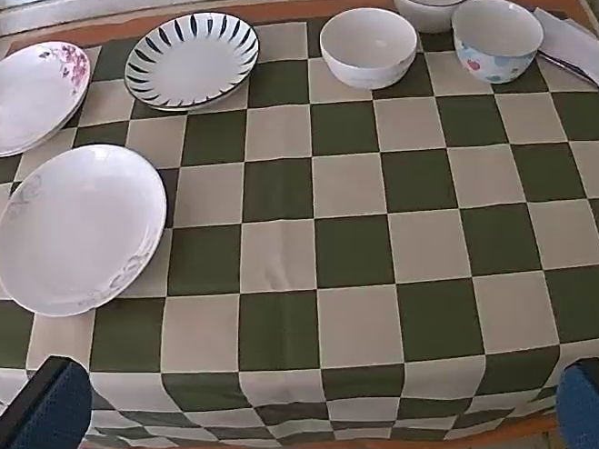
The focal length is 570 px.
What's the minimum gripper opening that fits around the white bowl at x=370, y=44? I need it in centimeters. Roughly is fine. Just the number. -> 12
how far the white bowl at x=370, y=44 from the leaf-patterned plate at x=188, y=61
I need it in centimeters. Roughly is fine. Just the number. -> 25
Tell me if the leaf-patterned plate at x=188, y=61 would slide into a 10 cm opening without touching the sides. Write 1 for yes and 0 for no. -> 0
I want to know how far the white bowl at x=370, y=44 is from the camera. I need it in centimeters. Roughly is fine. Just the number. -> 72
